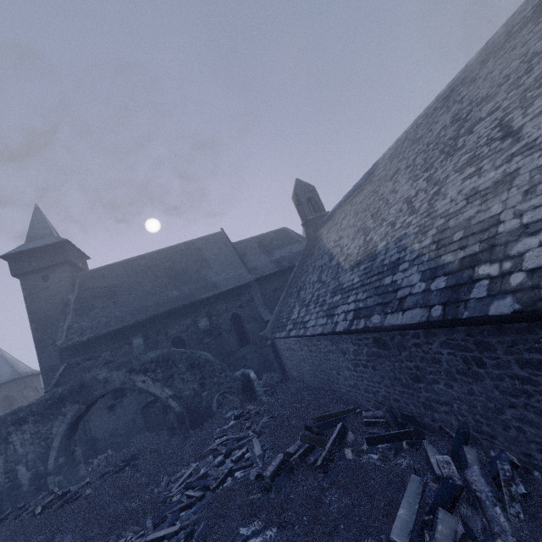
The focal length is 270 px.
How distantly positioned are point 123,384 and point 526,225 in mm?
16140

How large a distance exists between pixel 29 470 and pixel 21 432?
1712 mm

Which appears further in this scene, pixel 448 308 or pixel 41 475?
pixel 41 475

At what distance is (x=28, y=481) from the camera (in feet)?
40.4

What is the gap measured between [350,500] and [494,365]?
3530mm

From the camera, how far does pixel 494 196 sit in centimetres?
480

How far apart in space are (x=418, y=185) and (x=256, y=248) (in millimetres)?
17668

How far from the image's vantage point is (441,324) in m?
4.65

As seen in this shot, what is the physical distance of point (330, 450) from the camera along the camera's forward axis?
6.73m

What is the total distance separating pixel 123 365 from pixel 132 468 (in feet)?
15.1

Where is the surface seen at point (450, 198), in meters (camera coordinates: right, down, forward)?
(3.99, -1.60, 6.00)

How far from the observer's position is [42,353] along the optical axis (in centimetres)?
1898

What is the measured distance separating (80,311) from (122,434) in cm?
884

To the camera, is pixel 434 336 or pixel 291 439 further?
pixel 291 439

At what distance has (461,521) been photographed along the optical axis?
370 centimetres

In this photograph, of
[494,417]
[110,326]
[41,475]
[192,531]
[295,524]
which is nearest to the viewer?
[494,417]

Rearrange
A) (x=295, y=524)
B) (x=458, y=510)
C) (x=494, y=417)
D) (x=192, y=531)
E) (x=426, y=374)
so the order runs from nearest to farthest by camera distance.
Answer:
(x=458, y=510) → (x=494, y=417) → (x=295, y=524) → (x=426, y=374) → (x=192, y=531)

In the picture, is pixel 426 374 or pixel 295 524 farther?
pixel 426 374

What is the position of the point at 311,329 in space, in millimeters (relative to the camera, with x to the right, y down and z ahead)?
(1590, 2293, 10711)

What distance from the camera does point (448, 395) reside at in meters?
5.27

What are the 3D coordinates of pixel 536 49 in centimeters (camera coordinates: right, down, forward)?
(579, -483, 591)

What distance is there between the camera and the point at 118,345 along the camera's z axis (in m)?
18.0

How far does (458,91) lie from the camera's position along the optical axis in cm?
874
